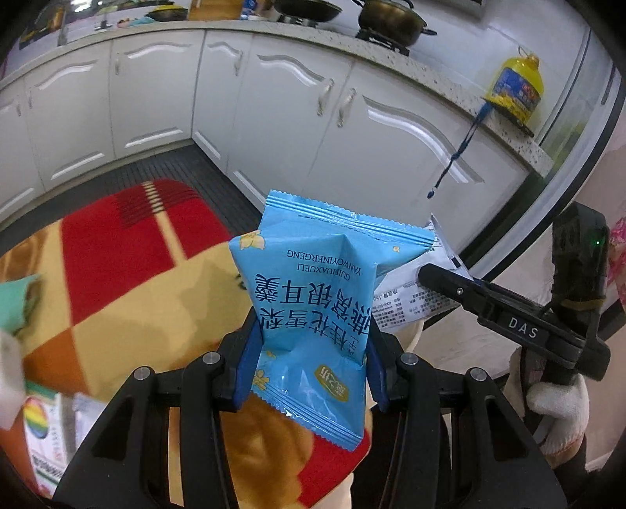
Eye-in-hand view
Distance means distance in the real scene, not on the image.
[request] how far away is the spot at pixel column 373, row 100 from the spot at pixel column 439, row 214
[reply] 0.291 m
[request] I need to know: is the spot at pixel column 373, row 100 nearer the camera than the spot at pixel column 416, row 93 is?
[reply] nope
[request] ok so the spot at pixel column 415, row 260 and the spot at pixel column 394, row 77, which one is further away from the camera in this shot
[reply] the spot at pixel column 394, row 77
[request] What's the distance from my viewpoint to the spot at pixel column 281, row 278?
[reply] 0.095 m
